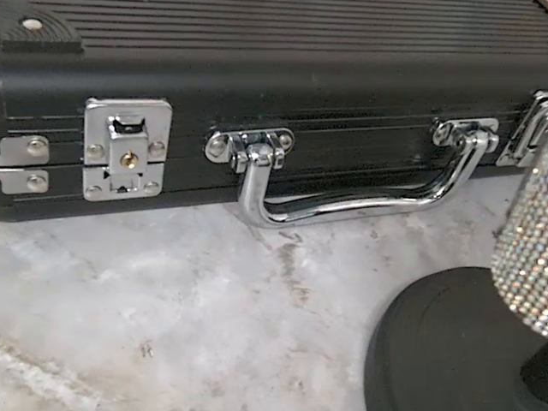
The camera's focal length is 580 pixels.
Q: The chrome latch should sit in the middle of the final image. Trimming is not allowed, only adding canvas: which side, left or right?
A: Left.
Q: If a grasp were aimed at the exact centre of this view, on which side of the gripper would the chrome latch be, left or right?
A: Left.
